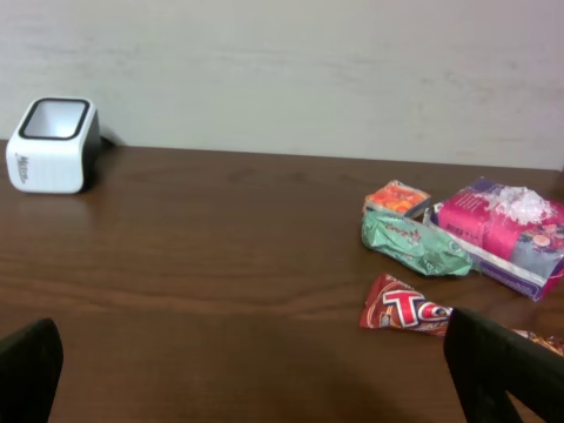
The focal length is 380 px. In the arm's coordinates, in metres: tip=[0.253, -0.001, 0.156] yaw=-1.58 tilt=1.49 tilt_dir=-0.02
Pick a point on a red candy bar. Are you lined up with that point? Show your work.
Red candy bar: at (416, 308)
Going straight down, the gripper lands: below the image
Error right in the image ≈ 0.143 m
Error up in the image ≈ 0.160 m
Image right, in the arm's axes = (cos(yaw), sin(yaw)) = (cos(-1.58), sin(-1.58)) = (-0.009, -1.000)
Image up, in the arm's axes = (-sin(yaw), cos(yaw)) = (1.000, -0.009)
Move = error right × image right + error up × image up = 0.143 × (-0.009, -1.000) + 0.160 × (1.000, -0.009) = (0.159, -0.144) m
Goal = tip + move = (0.253, -0.001) + (0.159, -0.144) = (0.412, -0.145) m
Length of the move = √(0.159² + (-0.144)²) = 0.215 m
Lined up (within 0.02 m)? 0.215 ≥ 0.02, so no
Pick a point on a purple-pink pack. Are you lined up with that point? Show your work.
Purple-pink pack: at (518, 230)
Going straight down, the gripper lands: below the image
Error right in the image ≈ 0.267 m
Error up in the image ≈ 0.242 m
Image right, in the arm's axes = (cos(yaw), sin(yaw)) = (cos(-1.58), sin(-1.58)) = (-0.009, -1.000)
Image up, in the arm's axes = (-sin(yaw), cos(yaw)) = (1.000, -0.009)
Move = error right × image right + error up × image up = 0.267 × (-0.009, -1.000) + 0.242 × (1.000, -0.009) = (0.240, -0.269) m
Goal = tip + move = (0.253, -0.001) + (0.240, -0.269) = (0.493, -0.270) m
Length of the move = √(0.240² + (-0.269)²) = 0.361 m
Lined up (within 0.02 m)? 0.361 ≥ 0.02, so no
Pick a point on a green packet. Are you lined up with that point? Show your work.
Green packet: at (416, 244)
Going straight down, the gripper lands: below the image
Error right in the image ≈ 0.179 m
Error up in the image ≈ 0.253 m
Image right, in the arm's axes = (cos(yaw), sin(yaw)) = (cos(-1.58), sin(-1.58)) = (-0.009, -1.000)
Image up, in the arm's axes = (-sin(yaw), cos(yaw)) = (1.000, -0.009)
Move = error right × image right + error up × image up = 0.179 × (-0.009, -1.000) + 0.253 × (1.000, -0.009) = (0.251, -0.181) m
Goal = tip + move = (0.253, -0.001) + (0.251, -0.181) = (0.504, -0.182) m
Length of the move = √(0.251² + (-0.181)²) = 0.309 m
Lined up (within 0.02 m)? 0.309 ≥ 0.02, so no
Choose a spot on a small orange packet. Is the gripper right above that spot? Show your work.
Small orange packet: at (397, 199)
Going straight down, the gripper lands: below the image
Error right in the image ≈ 0.185 m
Error up in the image ≈ 0.333 m
Image right, in the arm's axes = (cos(yaw), sin(yaw)) = (cos(-1.58), sin(-1.58)) = (-0.009, -1.000)
Image up, in the arm's axes = (-sin(yaw), cos(yaw)) = (1.000, -0.009)
Move = error right × image right + error up × image up = 0.185 × (-0.009, -1.000) + 0.333 × (1.000, -0.009) = (0.331, -0.188) m
Goal = tip + move = (0.253, -0.001) + (0.331, -0.188) = (0.584, -0.189) m
Length of the move = √(0.331² + (-0.188)²) = 0.381 m
Lined up (within 0.02 m)? 0.381 ≥ 0.02, so no
